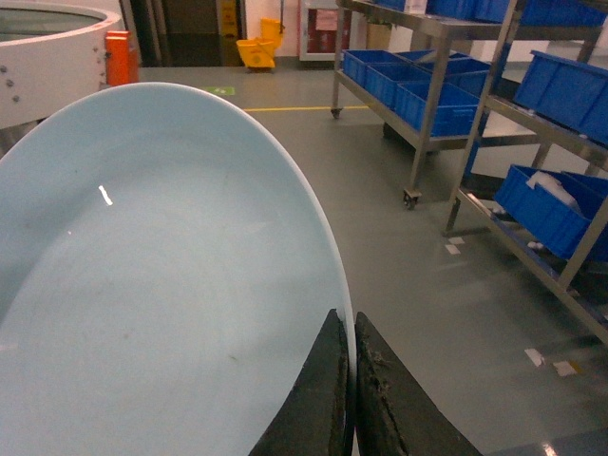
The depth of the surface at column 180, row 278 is 13.1 centimetres.
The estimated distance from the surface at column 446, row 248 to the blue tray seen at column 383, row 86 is 112.7 centimetres.
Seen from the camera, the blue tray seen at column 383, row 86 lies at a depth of 234.8 centimetres.
